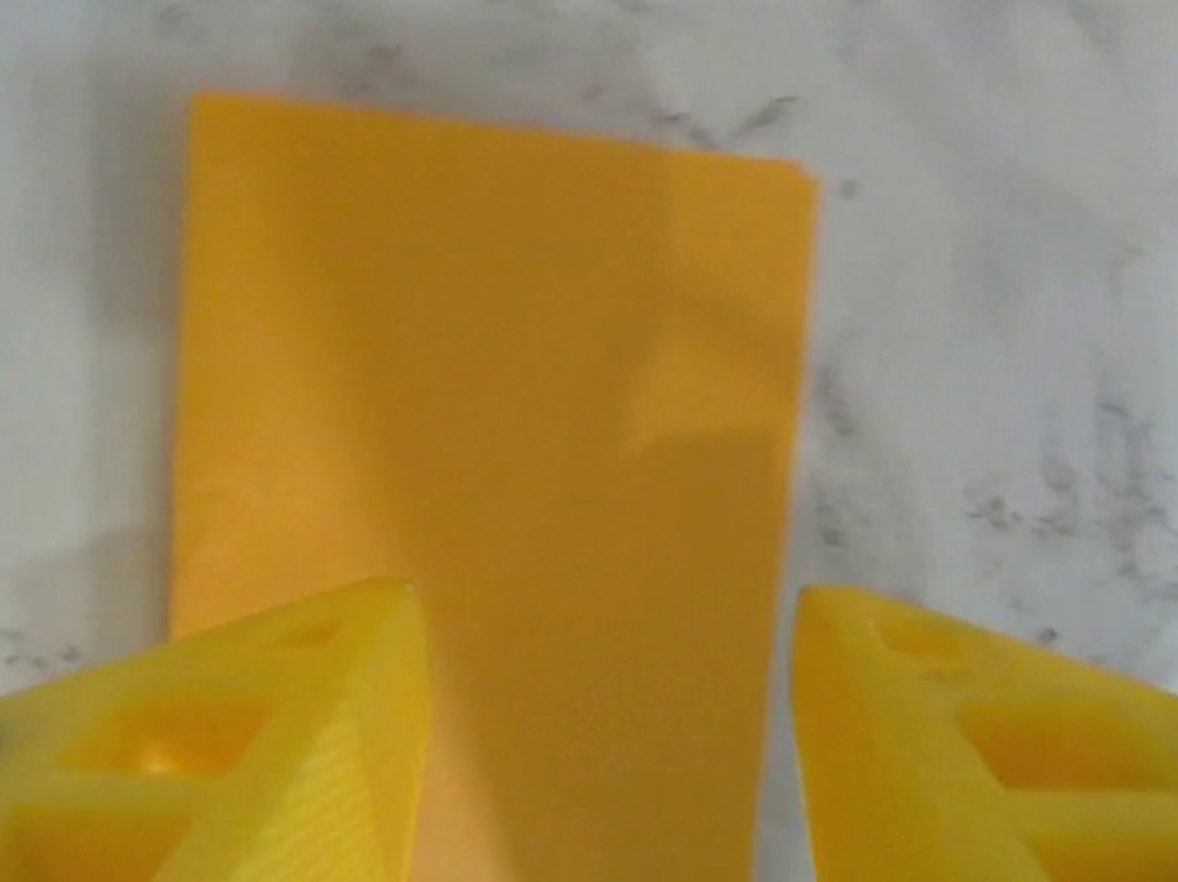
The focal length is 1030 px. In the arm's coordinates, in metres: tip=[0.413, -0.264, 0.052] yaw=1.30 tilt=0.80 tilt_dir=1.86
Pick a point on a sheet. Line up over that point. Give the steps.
Sheet: pixel (488, 401)
Going straight down, the gripper lands at: (406, 531)
Error right in the picture ≈ 0.012 m
Error up in the picture ≈ 0.015 m
Picture right, in the arm's axes = (cos(yaw), sin(yaw)) = (cos(1.30), sin(1.30)) = (0.267, 0.964)
Picture up, in the arm's axes = (-sin(yaw), cos(yaw)) = (-0.964, 0.267)
Move = error right × picture right + error up × picture up = 0.012 × (0.267, 0.964) + 0.015 × (-0.964, 0.267) = (-0.011, 0.016) m
Target = tip + move = (0.413, -0.264) + (-0.011, 0.016) = (0.402, -0.248) m
Distance to move = √((-0.011)² + 0.016²) = 0.019 m
Lined up to begin with (within 0.02 m)? 0.019 < 0.02, so yes
